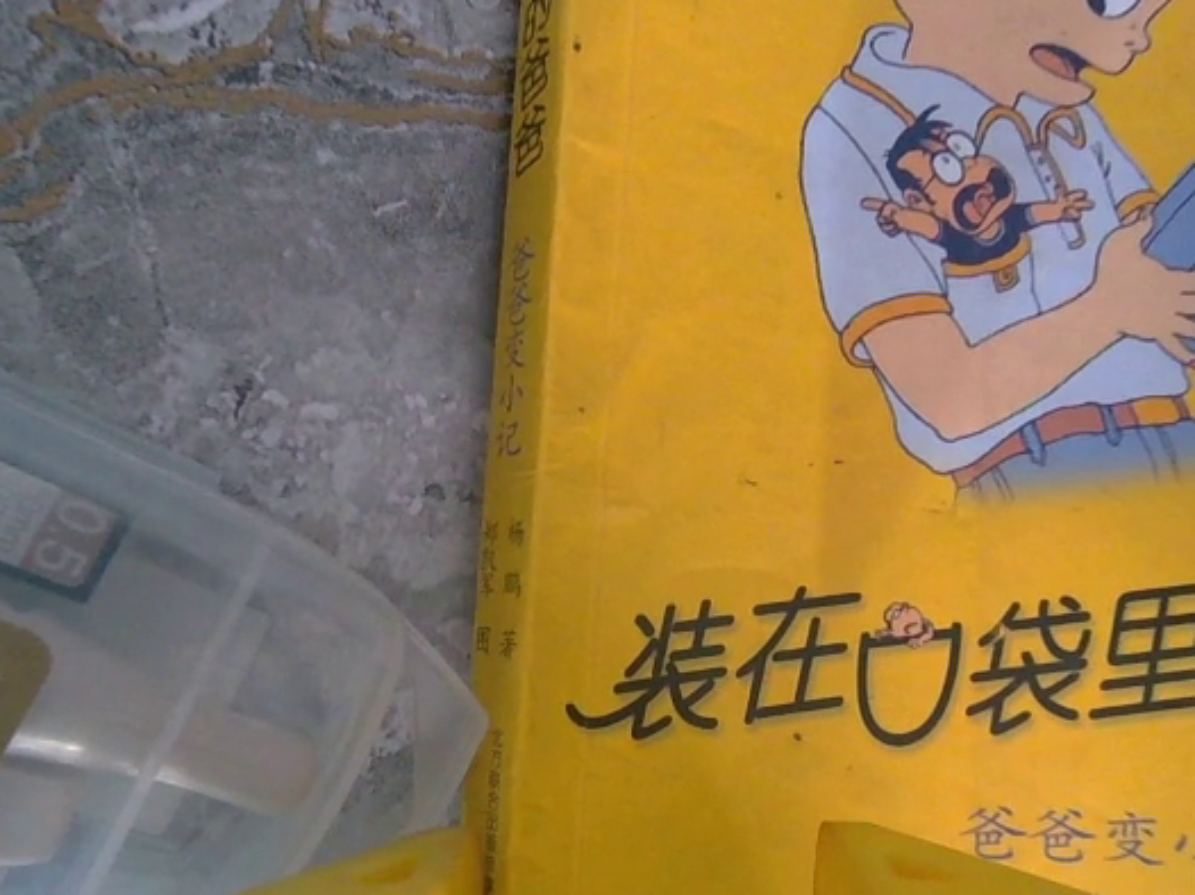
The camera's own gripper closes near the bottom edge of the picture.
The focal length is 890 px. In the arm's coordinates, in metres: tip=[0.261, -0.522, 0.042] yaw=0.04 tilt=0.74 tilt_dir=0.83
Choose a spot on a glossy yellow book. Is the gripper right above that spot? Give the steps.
Glossy yellow book: at (918, 482)
Where the gripper would land: (627, 864)
Error right in the image ≈ 0.030 m
Error up in the image ≈ 0.041 m
Image right, in the arm's axes = (cos(yaw), sin(yaw)) = (cos(0.04), sin(0.04)) = (0.999, 0.040)
Image up, in the arm's axes = (-sin(yaw), cos(yaw)) = (-0.040, 0.999)
Move = error right · image right + error up · image up = 0.030 · (0.999, 0.040) + 0.041 · (-0.040, 0.999) = (0.028, 0.042) m
Target = tip + move = (0.261, -0.522) + (0.028, 0.042) = (0.289, -0.480) m
Length of the move = √(0.028² + 0.042²) = 0.050 m
Lined up (within 0.02 m)? 0.050 ≥ 0.02, so no
